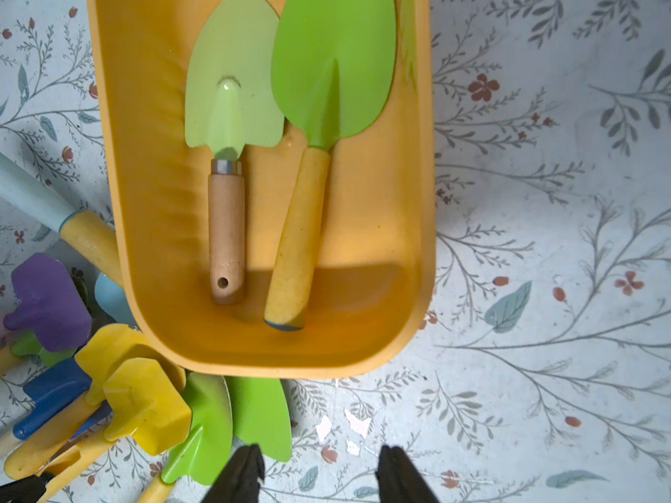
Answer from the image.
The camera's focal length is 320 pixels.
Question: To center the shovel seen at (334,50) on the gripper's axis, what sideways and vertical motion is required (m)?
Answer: right 0.006 m; up 0.116 m

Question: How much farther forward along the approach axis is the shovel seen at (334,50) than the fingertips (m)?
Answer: 0.163 m

